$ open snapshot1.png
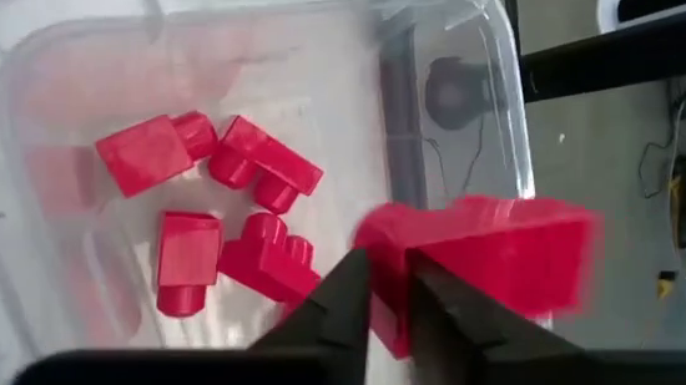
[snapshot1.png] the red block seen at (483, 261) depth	10.3 centimeters
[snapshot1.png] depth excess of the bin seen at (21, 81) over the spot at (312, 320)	14.8 centimeters
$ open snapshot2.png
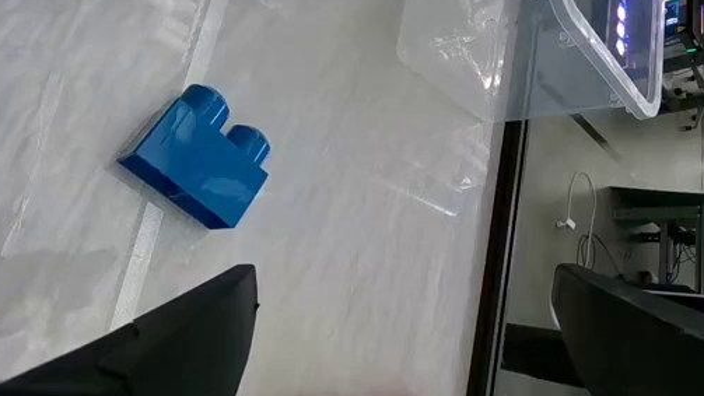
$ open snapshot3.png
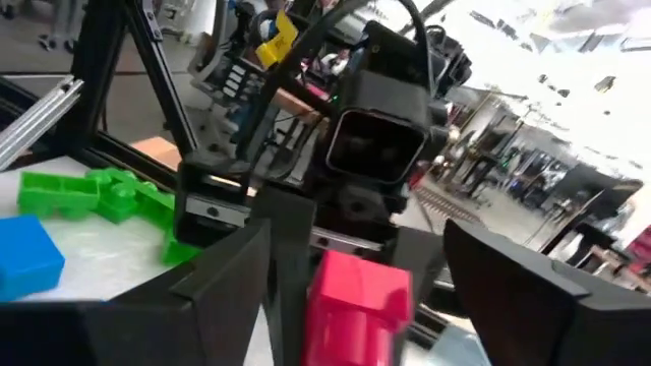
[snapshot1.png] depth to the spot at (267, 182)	26.1 centimeters
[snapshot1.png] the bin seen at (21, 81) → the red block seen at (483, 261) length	24.6 centimeters
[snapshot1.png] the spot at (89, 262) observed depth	23.1 centimeters
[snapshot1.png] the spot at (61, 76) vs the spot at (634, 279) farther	The spot at (634, 279)
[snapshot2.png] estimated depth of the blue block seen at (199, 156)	23.8 centimeters
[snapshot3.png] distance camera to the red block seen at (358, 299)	10.9 centimeters
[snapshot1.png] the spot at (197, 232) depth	22.9 centimeters
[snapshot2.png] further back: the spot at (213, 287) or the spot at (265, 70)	The spot at (265, 70)
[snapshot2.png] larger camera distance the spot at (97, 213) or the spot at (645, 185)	The spot at (645, 185)
